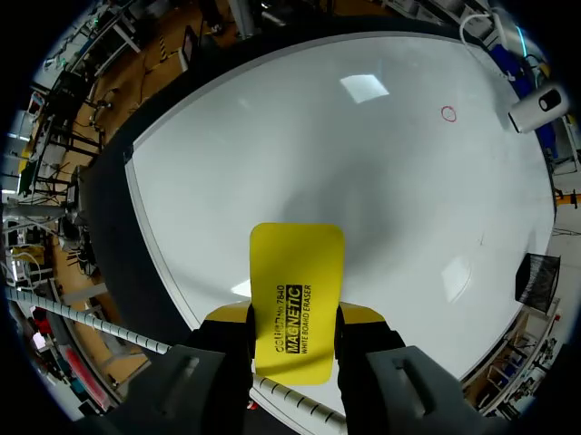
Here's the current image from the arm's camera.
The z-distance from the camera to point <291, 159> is 6.2 inches.
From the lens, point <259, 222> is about 6.3 inches away.
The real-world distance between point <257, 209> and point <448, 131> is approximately 9.1 inches.
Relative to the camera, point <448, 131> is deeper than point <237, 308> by 2.6 inches.
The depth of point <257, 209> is 6.3 inches.
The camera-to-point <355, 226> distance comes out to 6.2 inches.
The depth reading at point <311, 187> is 6.2 inches.
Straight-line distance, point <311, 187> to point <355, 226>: 1.9 inches.
